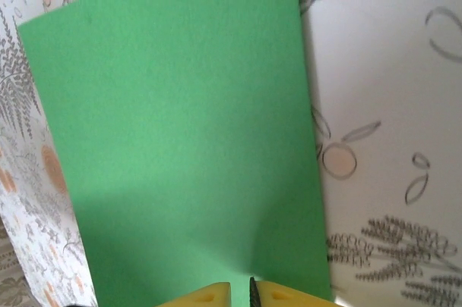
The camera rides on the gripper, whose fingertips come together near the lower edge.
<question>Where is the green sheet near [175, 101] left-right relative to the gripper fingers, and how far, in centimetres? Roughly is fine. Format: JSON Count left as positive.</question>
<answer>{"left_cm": 2}</answer>
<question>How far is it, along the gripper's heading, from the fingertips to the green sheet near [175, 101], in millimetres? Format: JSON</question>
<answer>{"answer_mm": 27}</answer>
